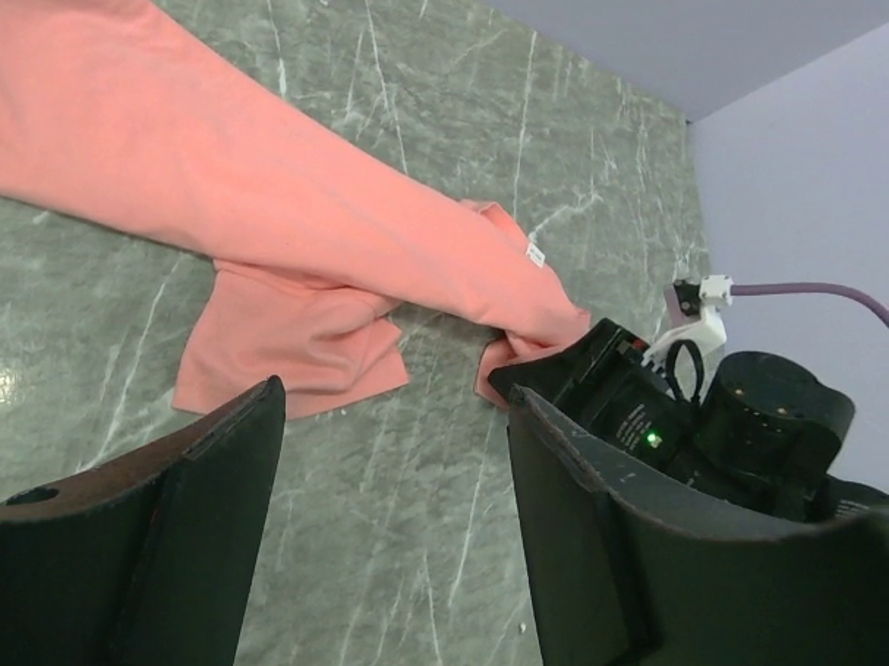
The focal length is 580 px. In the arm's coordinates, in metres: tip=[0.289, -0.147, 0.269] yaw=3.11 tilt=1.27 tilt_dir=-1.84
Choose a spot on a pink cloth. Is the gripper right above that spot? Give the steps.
Pink cloth: pixel (95, 113)
Where the gripper would land: (159, 458)
Gap right in the picture ≈ -0.072 m
Gap up in the picture ≈ 0.212 m
Picture right, in the arm's axes = (cos(yaw), sin(yaw)) = (cos(3.11), sin(3.11)) = (-1.000, 0.032)
Picture up, in the arm's axes = (-sin(yaw), cos(yaw)) = (-0.032, -1.000)
Move = gap right × picture right + gap up × picture up = -0.072 × (-1.000, 0.032) + 0.212 × (-0.032, -1.000) = (0.065, -0.214) m
Goal = tip + move = (0.289, -0.147) + (0.065, -0.214) = (0.354, -0.361) m
Length of the move = √(0.065² + (-0.214)²) = 0.224 m
Lined up (within 0.02 m)? 0.224 ≥ 0.02, so no
